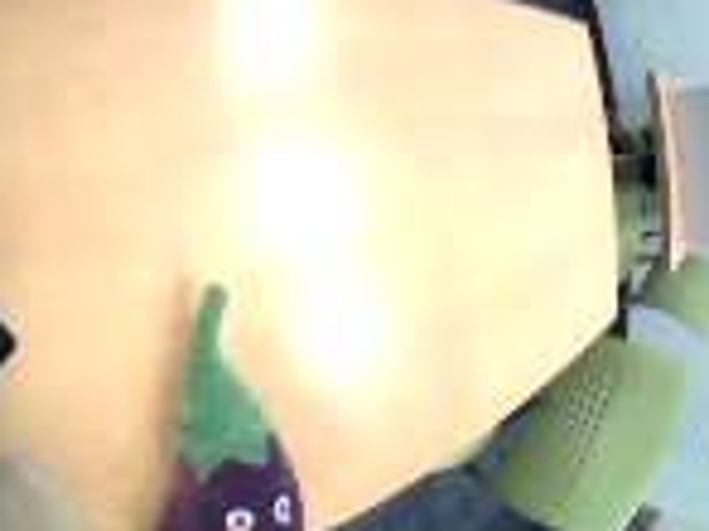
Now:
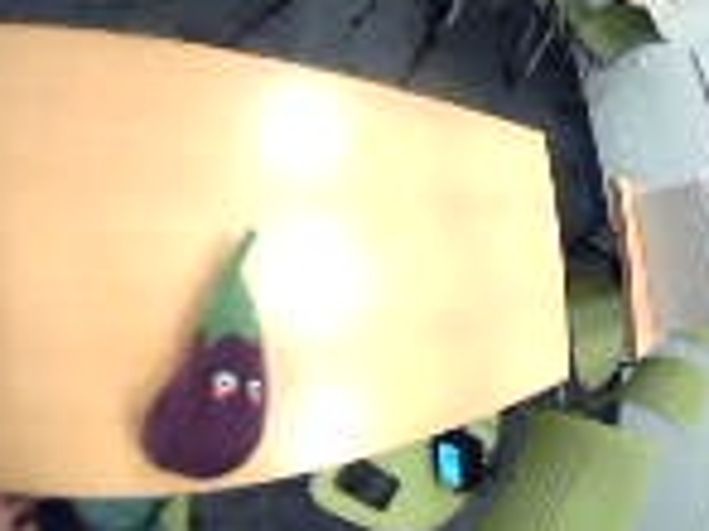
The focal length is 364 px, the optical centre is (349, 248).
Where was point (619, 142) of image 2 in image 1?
[626, 16]
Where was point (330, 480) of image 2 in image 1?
hidden
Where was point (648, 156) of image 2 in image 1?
[659, 34]
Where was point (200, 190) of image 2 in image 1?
[120, 214]
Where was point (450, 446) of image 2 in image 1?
hidden
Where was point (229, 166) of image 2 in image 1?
[158, 157]
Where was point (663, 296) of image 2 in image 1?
[697, 205]
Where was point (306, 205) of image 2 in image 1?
[298, 188]
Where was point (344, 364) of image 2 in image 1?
[384, 391]
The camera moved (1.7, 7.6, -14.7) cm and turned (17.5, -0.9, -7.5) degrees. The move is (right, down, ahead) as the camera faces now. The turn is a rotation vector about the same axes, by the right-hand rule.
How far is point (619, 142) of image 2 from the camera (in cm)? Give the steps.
In image 1: (626, 16)
Lens distortion: too large to triangulate
Estimated depth ~ 199.4 cm
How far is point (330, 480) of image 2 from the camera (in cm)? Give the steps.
In image 1: hidden, so can't triangulate
Estimated depth ~ 66.4 cm
